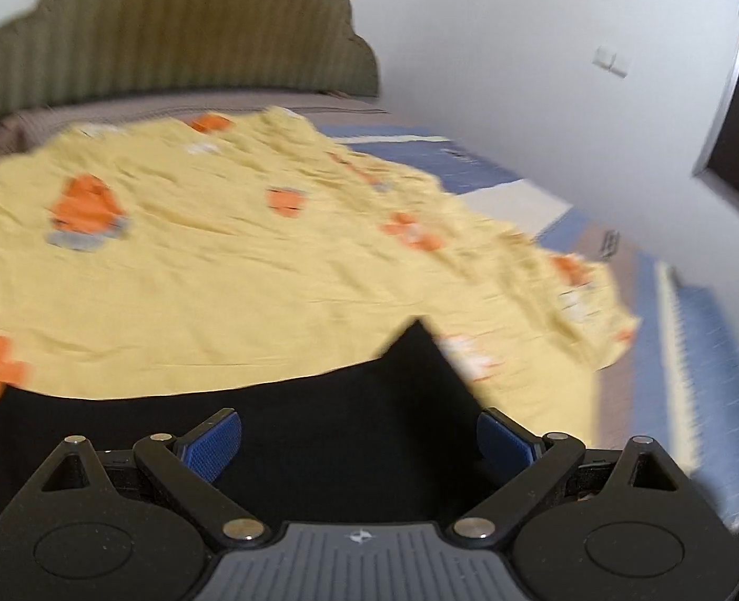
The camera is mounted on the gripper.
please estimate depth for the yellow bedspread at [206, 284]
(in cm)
Approximately 33.0 cm.
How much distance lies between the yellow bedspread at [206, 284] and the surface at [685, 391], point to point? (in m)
That's roughly 0.748 m.
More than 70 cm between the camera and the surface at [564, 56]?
yes
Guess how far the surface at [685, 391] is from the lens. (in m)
It's 0.516 m away.
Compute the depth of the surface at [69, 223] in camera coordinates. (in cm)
Around 33.5 cm.
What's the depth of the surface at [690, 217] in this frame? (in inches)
The camera is 50.8 in from the surface at [690, 217].
